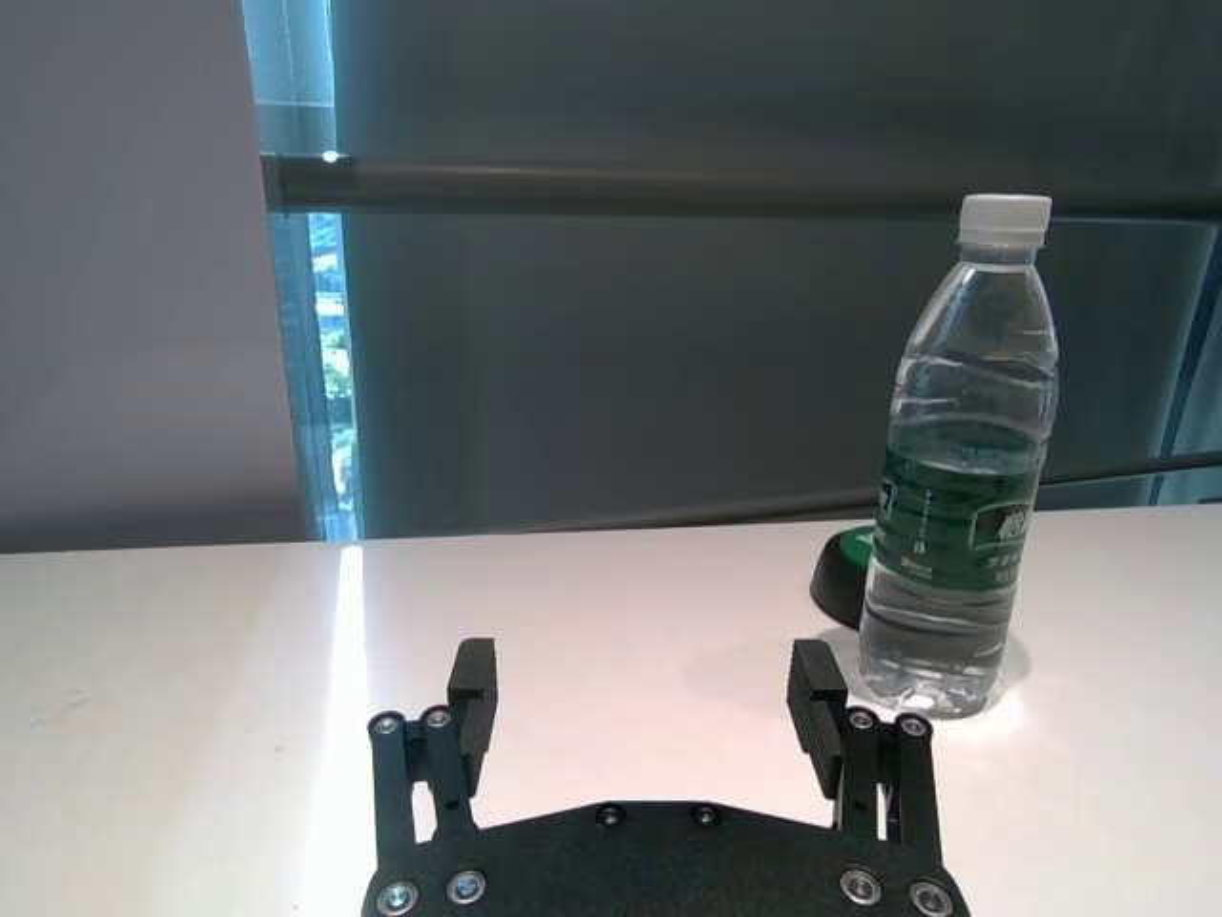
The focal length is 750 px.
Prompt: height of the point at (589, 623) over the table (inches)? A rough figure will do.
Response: 0 inches

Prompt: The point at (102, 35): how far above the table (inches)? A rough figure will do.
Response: 12 inches

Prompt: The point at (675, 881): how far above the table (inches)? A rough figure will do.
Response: 6 inches

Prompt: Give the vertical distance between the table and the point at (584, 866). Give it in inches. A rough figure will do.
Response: 6 inches

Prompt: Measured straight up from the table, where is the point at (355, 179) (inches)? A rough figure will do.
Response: 9 inches

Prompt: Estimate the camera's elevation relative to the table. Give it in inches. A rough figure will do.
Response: 9 inches

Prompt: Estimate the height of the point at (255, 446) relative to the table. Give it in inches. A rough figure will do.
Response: 2 inches

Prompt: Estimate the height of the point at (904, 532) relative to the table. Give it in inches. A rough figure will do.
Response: 3 inches

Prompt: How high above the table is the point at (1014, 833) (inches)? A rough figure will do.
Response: 0 inches

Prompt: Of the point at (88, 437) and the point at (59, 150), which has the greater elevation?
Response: The point at (59, 150)

